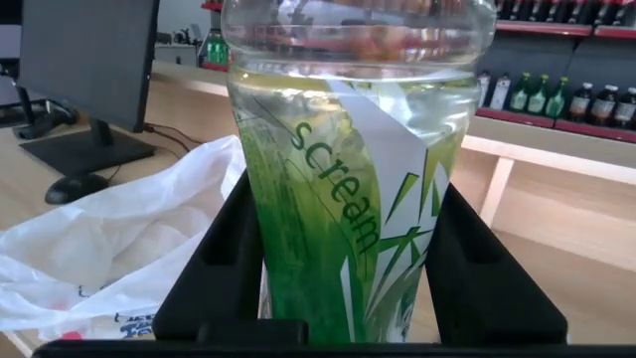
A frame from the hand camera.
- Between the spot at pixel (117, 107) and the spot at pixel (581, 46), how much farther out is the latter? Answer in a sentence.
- It's 90 centimetres farther away.
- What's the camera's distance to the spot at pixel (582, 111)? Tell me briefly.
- About 135 centimetres from the camera.
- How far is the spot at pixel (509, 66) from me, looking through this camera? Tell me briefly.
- Somewhere near 164 centimetres.
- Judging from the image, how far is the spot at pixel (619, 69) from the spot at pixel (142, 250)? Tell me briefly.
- About 196 centimetres apart.
